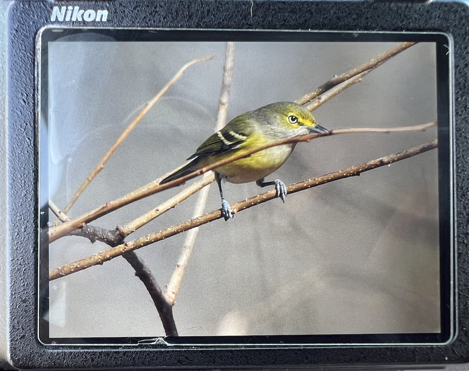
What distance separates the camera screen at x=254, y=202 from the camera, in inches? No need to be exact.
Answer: The camera screen at x=254, y=202 sits about 3 inches away.
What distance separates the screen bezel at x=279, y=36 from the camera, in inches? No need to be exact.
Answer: The screen bezel at x=279, y=36 sits about 3 inches away.
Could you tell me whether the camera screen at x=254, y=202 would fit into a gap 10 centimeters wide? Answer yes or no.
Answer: Yes
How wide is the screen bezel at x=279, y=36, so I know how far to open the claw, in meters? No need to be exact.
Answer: Around 0.07 meters, I'd say.
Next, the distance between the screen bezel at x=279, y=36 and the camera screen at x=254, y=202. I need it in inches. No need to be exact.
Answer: Best guess: 1 inch.
